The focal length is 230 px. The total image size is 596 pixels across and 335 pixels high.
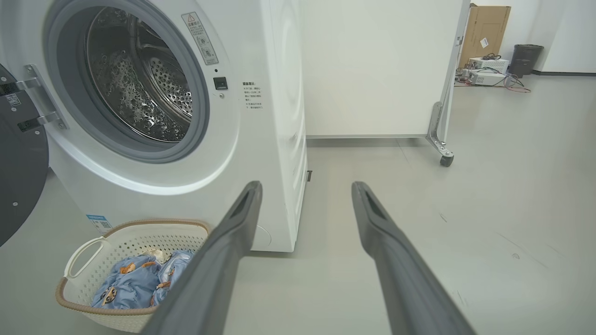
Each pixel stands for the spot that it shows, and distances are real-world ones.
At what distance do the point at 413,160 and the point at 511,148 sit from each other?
47.7 cm

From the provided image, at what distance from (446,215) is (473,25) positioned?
269.6cm

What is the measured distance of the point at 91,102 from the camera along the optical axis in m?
0.48

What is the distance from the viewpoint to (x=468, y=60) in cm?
241.7

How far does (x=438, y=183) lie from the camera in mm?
836

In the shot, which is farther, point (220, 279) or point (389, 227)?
point (389, 227)

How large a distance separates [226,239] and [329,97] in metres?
0.99

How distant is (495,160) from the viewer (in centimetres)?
92.6

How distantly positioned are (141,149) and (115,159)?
0.253 feet

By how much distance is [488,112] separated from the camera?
140.0 cm

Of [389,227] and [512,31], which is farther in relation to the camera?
[512,31]

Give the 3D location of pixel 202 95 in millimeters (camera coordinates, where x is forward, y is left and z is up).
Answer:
(408, 170, 160)

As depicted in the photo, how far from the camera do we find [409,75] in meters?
0.90

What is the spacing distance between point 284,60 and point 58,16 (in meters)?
0.40

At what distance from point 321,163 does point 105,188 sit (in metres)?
0.75

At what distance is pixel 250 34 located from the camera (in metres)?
0.33

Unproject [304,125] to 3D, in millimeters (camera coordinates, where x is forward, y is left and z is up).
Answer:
(839, -25, 216)

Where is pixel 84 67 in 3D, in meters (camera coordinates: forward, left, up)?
(0.468, 0.453, 0.250)

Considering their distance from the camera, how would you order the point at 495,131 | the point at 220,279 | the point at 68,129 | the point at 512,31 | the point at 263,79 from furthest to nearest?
the point at 512,31 > the point at 495,131 > the point at 68,129 > the point at 263,79 > the point at 220,279

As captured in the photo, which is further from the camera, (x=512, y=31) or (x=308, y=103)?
(x=512, y=31)

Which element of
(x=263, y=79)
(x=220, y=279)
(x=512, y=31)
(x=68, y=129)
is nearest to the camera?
(x=220, y=279)

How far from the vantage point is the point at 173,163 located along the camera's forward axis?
497 millimetres

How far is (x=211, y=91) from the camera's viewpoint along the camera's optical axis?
0.41 metres
